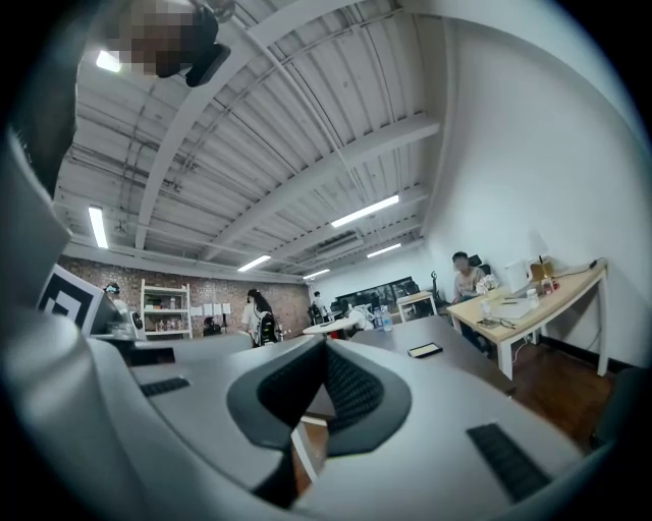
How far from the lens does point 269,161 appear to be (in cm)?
186.3

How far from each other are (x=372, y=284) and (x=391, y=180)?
11.802ft

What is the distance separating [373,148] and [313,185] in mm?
968

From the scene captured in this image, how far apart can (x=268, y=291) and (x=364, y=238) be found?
4006 mm

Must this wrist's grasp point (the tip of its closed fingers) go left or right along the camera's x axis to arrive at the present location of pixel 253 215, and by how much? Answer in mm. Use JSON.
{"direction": "left", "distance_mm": 1270}

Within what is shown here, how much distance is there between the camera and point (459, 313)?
3.136ft

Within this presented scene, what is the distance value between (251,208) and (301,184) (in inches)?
44.67

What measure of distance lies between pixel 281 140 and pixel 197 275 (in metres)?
3.878

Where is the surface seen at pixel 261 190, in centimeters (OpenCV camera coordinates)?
(-108.0, -113.9, 234.9)

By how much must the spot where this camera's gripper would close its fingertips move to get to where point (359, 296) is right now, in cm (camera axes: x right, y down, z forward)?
(133.9, 147.0, 581.4)

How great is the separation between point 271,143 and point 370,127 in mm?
1326

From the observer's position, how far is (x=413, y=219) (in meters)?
4.554

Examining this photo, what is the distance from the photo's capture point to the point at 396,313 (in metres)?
5.501

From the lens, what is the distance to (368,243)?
515.2 centimetres

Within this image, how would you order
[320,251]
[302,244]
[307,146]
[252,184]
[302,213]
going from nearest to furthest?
[307,146]
[252,184]
[302,213]
[302,244]
[320,251]

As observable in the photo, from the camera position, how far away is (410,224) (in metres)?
4.584

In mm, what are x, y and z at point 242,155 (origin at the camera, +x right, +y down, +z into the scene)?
(-1085, -1359, 1650)

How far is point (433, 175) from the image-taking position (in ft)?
7.506

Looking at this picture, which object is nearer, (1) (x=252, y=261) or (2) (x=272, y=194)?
(2) (x=272, y=194)

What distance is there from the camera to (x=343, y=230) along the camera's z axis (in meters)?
3.703

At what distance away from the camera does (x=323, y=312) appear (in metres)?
4.768

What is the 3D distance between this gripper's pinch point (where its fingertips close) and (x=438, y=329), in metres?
1.143

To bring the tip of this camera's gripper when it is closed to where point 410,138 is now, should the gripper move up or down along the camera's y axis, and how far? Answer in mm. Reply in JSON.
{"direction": "up", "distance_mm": 1586}

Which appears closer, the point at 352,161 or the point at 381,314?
the point at 381,314

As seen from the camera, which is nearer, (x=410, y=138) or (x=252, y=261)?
(x=410, y=138)

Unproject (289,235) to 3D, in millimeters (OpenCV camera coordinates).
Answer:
(-955, -612, 4013)

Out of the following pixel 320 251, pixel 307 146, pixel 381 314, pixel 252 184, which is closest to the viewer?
pixel 381 314
